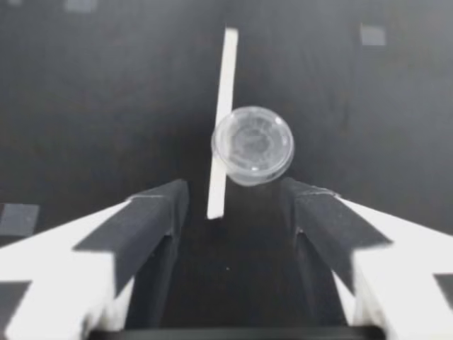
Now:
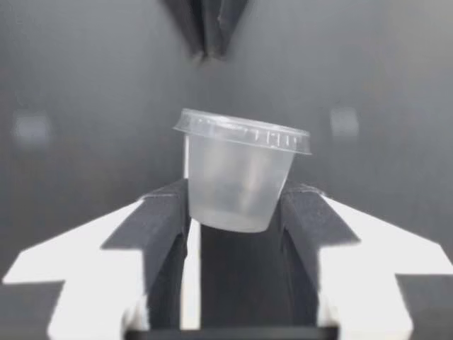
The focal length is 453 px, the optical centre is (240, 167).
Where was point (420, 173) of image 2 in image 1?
[437, 85]
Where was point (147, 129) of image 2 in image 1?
[190, 12]
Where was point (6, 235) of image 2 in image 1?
[55, 88]
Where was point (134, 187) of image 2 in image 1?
[175, 62]
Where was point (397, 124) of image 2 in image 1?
[422, 39]
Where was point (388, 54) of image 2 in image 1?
out of view
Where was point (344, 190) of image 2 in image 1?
[366, 90]
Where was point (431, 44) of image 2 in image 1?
out of view
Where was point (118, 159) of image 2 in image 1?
[162, 34]
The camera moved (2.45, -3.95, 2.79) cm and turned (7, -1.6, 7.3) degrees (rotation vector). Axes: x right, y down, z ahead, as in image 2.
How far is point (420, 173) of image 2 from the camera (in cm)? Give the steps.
Same point in image 1: (437, 85)
Lens distortion: small
Corrected for the turn = (437, 85) rotated by (-7, 1.6, -7.3) degrees = (440, 116)
Parallax in y = 116 - 173 = -57 px
Pixels from centre = 116 - 167 = -51 px
Depth = (focal length × move down - pixels from centre × move ahead) / parallax = (453 × (-3.95) - (-51) × 2.79) / (-57) = (-1789.35 - (-142.29)) / (-57) = -1647.06 / (-57) = 28.9 cm
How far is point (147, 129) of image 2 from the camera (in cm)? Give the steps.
Same point in image 1: (190, 12)
Lens distortion: small
Corrected for the turn = (190, 12) rotated by (-7, 1.6, -7.3) degrees = (189, 78)
Parallax in y = 78 - 129 = -51 px
Pixels from centre = 78 - 167 = -89 px
Depth = (focal length × move down - pixels from centre × move ahead) / parallax = (453 × (-3.95) - (-89) × 2.79) / (-51) = (-1789.35 - (-248.31)) / (-51) = -1541.04 / (-51) = 30.2 cm
